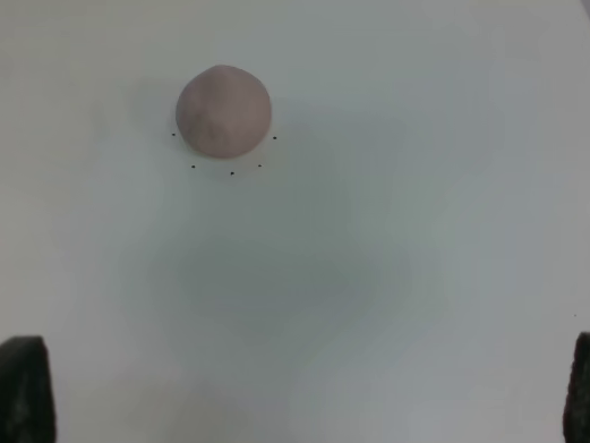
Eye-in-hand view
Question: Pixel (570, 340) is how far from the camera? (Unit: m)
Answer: 0.425

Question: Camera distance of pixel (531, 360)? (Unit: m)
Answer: 0.415

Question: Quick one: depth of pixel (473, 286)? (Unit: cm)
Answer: 44.6

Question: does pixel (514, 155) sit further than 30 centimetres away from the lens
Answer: Yep

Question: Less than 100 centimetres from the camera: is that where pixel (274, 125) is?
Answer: Yep

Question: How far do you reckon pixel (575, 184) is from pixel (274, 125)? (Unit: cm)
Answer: 22.4

